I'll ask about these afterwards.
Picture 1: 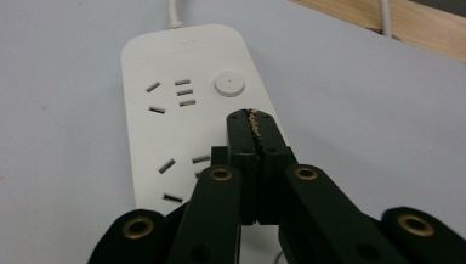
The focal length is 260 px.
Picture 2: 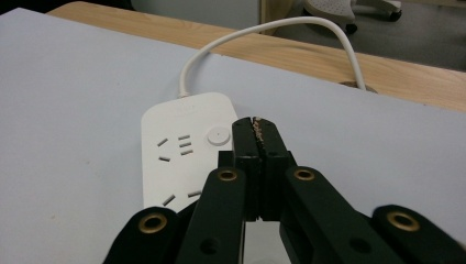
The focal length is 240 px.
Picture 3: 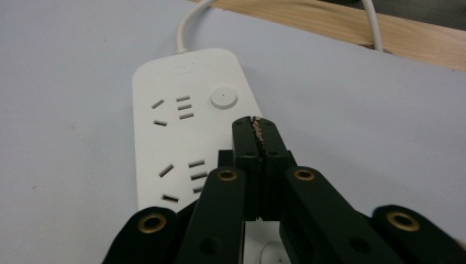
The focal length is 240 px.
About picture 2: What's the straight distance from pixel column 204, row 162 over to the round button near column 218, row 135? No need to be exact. About 21 millimetres.
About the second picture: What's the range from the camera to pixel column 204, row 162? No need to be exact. About 143 millimetres.
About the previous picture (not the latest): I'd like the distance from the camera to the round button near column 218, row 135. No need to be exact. About 155 millimetres.
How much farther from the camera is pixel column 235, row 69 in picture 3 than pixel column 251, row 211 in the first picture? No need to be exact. 67 millimetres.
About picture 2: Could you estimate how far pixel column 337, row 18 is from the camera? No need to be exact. About 1499 millimetres.
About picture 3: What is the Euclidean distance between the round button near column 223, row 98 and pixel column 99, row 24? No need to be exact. About 193 millimetres.
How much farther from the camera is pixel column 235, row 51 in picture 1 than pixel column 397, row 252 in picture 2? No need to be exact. 90 millimetres.
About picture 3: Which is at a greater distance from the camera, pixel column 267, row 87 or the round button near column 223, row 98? Pixel column 267, row 87.
